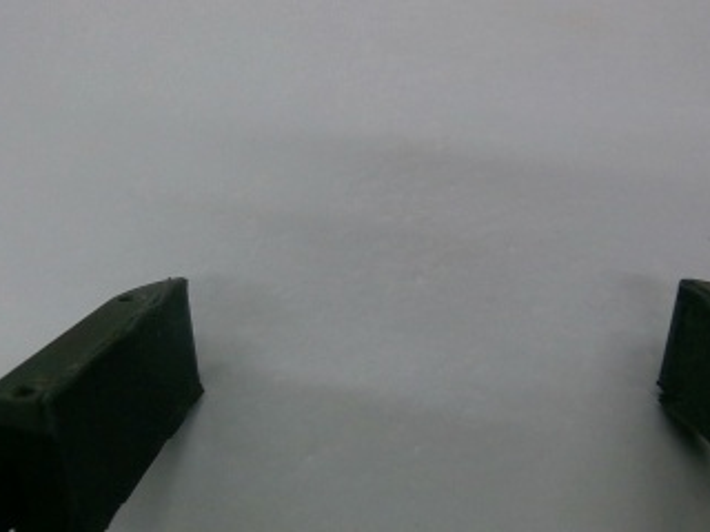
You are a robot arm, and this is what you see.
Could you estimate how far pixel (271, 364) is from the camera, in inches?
around 5.1 in
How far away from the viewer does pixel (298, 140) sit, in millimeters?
around 157 mm
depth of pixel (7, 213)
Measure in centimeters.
around 15.1 cm
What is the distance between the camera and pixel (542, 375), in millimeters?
around 124 mm
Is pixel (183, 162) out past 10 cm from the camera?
yep
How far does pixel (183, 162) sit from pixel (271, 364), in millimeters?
around 72 mm
